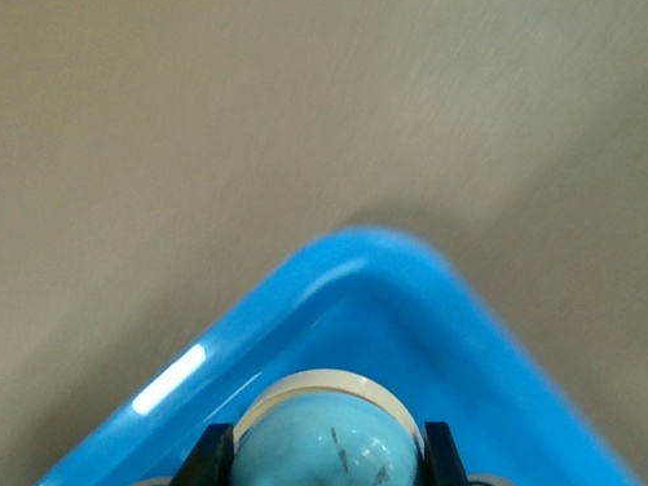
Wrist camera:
Of the two, the light-blue bell at (325,475) and pixel (256,173), which is closest to the camera?
(A) pixel (256,173)
(B) the light-blue bell at (325,475)
-> B
Distance from camera: which is greater, pixel (334,378) or pixel (29,255)?
(A) pixel (29,255)
(B) pixel (334,378)
-> A
What's the range from the camera to pixel (52,317)?
(A) 5.5 cm
(B) 10.8 cm
(C) 2.8 cm
(D) 21.1 cm
-> D
Calculate the distance from the light-blue bell at (325,475) to pixel (29,255).
(A) 15.7 cm
(B) 9.5 cm
(C) 26.0 cm
-> A
How much distance separates the camera from pixel (501,208)?
(A) 10.4 cm
(B) 19.2 cm
-> B
how far away is pixel (374,25) from the camera in this shot
(A) 19.5 cm
(B) 32.4 cm
-> A
How far is pixel (256,173) to pixel (52,317)?
(A) 6.3 cm
(B) 16.9 cm
(C) 3.8 cm
(D) 10.3 cm
-> D
What's the camera depth reading for pixel (248,325)?
(A) 16.9 cm
(B) 5.8 cm
(C) 8.3 cm
(D) 11.8 cm
-> A
